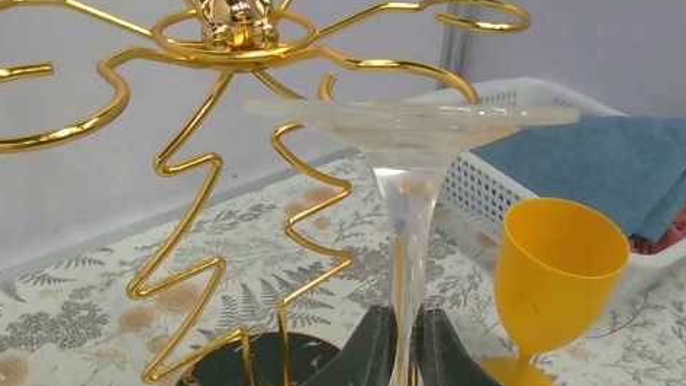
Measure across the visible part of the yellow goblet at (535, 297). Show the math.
Actual size: about 6.9 cm
Opposite edges: (495, 278), (590, 324)
Size in pixels = sqrt((590 - 495)^2 + (324 - 278)^2) = 106 px
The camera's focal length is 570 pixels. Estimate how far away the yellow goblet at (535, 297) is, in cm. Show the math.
Depth = focal length * actual size / size in pixels = 570 * 6.9 / 106 = 37.1 cm
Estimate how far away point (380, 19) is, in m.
0.72
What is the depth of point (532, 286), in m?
0.35
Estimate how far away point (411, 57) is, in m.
0.80
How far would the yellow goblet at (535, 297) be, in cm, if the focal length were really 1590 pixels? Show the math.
Depth = focal length * actual size / size in pixels = 1590 * 6.9 / 106 = 103.5 cm
